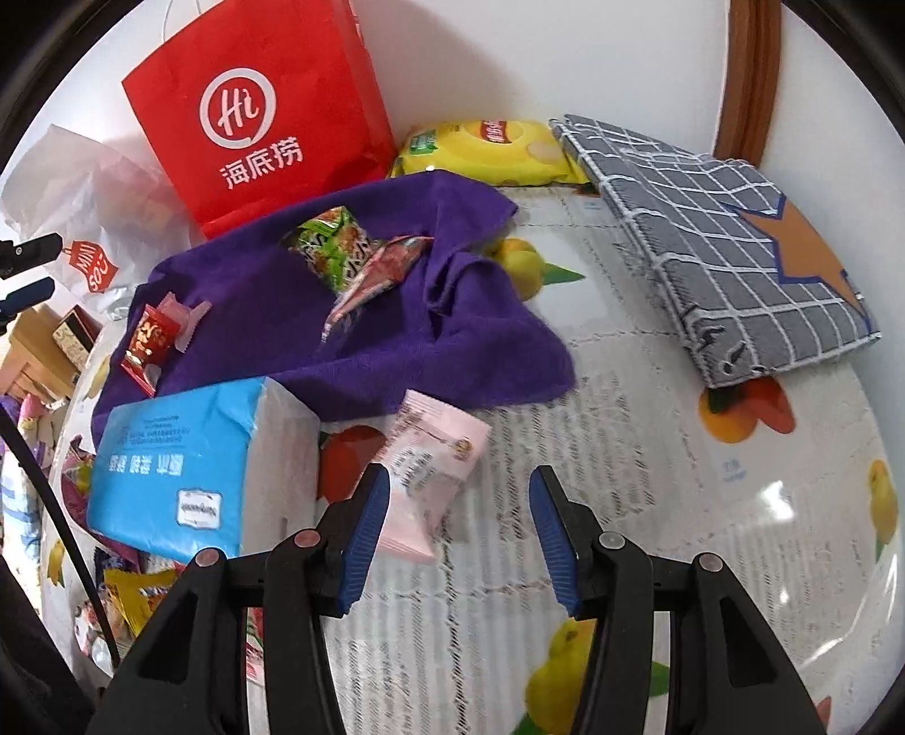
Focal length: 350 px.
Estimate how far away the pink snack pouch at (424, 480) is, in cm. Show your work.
Real size ≈ 4.0 cm
Opposite edges: (374, 457), (455, 495)
Size in pixels = √((455 − 374)² + (495 − 457)²) = 89 px
Distance from the camera = focal length × real size ÷ size in pixels = 350 × 4.0 ÷ 89 = 15.7 cm
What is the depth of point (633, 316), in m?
0.194
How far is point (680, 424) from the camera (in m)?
0.154
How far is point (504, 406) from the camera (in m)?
0.176
